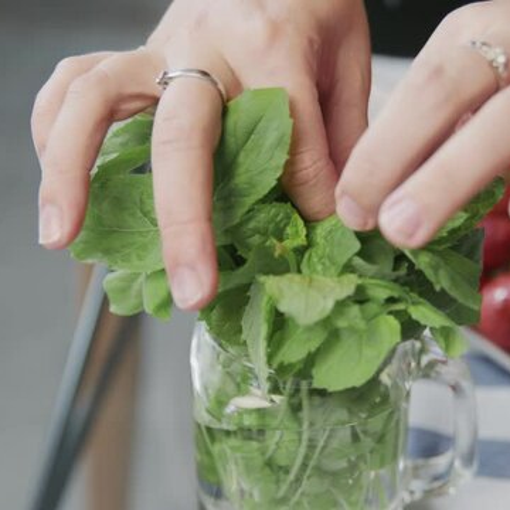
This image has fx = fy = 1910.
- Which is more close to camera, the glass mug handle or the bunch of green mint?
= bunch of green mint
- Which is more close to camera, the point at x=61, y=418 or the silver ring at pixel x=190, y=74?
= silver ring at pixel x=190, y=74
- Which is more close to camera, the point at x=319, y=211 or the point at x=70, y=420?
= point at x=319, y=211
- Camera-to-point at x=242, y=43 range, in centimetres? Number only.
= 61.7
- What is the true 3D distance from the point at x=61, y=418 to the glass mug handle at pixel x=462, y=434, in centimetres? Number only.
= 14.3
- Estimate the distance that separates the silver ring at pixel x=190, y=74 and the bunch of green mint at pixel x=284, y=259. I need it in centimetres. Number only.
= 7.1
